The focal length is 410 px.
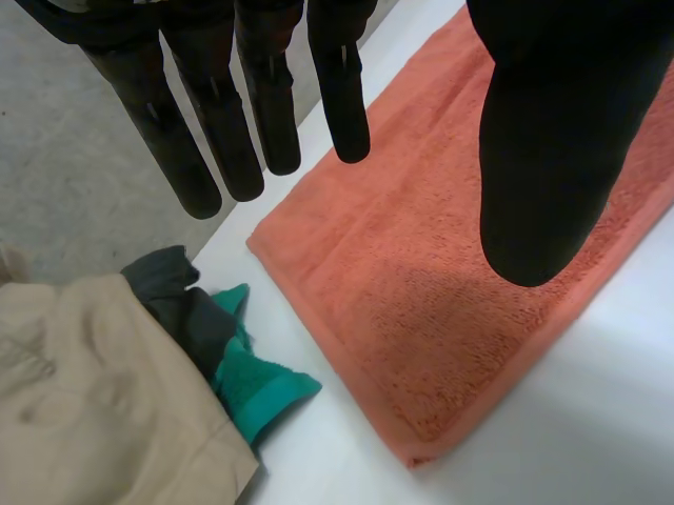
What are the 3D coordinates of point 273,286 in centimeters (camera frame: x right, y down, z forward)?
(-6.2, 2.9, 39.6)

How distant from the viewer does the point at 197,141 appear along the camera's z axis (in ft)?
2.22

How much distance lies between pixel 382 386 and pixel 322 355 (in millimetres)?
63

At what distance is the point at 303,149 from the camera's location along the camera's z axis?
628mm

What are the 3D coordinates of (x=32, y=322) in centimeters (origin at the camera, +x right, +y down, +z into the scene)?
(-22.9, 5.0, 30.7)

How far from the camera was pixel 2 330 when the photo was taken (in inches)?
11.64

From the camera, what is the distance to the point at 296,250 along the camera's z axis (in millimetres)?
398

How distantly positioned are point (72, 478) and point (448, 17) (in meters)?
0.61

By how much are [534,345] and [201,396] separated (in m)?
0.19

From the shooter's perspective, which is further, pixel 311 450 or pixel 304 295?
pixel 304 295

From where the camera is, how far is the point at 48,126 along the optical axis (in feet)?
1.88

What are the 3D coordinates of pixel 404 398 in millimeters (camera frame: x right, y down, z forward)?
(34, 73, 213)

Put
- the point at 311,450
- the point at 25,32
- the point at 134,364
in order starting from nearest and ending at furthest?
the point at 311,450 → the point at 134,364 → the point at 25,32

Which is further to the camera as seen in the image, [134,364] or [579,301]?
[134,364]

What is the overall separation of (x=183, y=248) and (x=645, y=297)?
37.6cm

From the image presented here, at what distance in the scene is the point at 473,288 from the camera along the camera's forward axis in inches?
8.97

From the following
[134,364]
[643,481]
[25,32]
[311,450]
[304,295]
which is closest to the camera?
[643,481]

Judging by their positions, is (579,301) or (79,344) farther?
(79,344)

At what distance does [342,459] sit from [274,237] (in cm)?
28.1

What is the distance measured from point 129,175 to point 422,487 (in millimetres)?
618

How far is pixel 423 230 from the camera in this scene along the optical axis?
0.939 ft

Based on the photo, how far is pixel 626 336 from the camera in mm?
164

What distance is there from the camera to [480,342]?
0.20 metres
